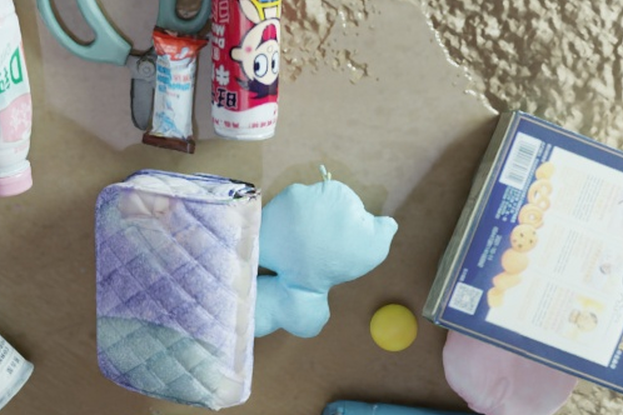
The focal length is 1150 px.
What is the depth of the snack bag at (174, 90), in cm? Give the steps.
Edges: (179, 34), (168, 149)
True span ≈ 9.2 cm
Apparent span = √((179 − 168)² + (149 − 34)²) = 116 px
Distance = focal length × true span / apparent span = 1150 × 9.2 / 116 = 91.2 cm
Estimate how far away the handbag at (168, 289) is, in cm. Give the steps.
Edges: (177, 172), (177, 403)
True span ≈ 19.4 cm
Apparent span = 403 − 172 = 231 px
Distance = focal length × true span / apparent span = 1150 × 19.4 / 231 = 96.6 cm
